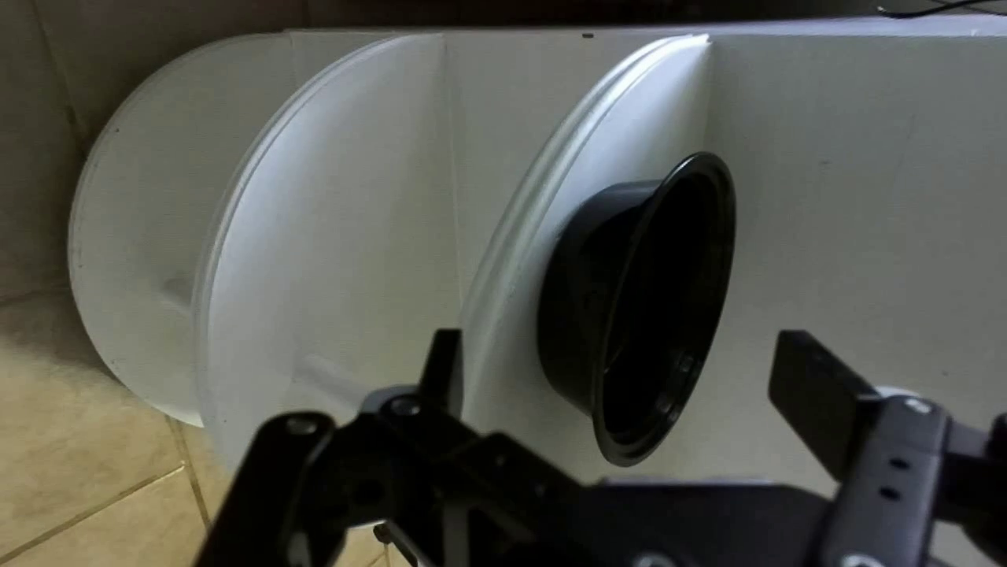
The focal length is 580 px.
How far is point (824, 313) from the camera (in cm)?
41.4
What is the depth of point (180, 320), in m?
0.67
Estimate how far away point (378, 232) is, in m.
0.55
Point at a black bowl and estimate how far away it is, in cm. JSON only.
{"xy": [658, 329], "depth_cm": 39.9}
